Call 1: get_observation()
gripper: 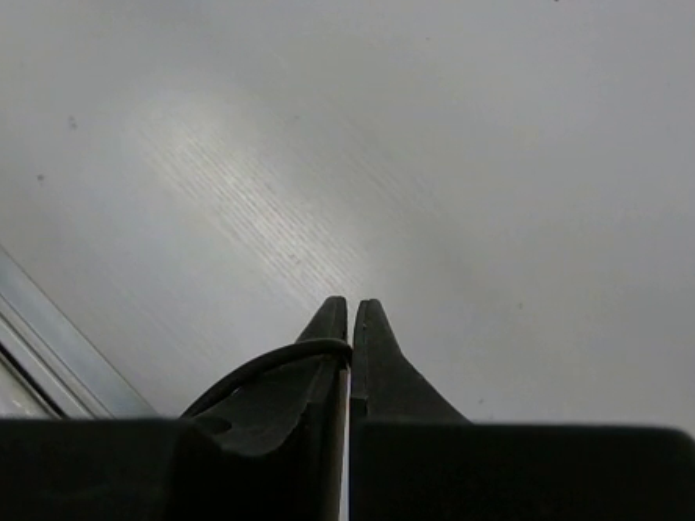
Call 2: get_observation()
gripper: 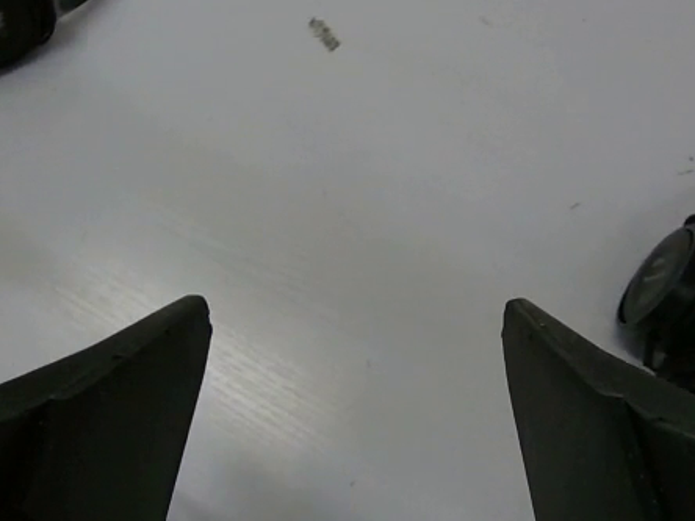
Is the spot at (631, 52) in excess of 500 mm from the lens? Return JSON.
{"result": false}
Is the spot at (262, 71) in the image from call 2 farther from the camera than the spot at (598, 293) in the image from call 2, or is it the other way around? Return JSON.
{"result": "spot at (262, 71) in the image from call 2"}
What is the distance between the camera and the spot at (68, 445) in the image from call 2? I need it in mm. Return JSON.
{"result_mm": 87}
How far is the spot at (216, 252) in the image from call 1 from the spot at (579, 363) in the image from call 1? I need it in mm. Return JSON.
{"result_mm": 231}
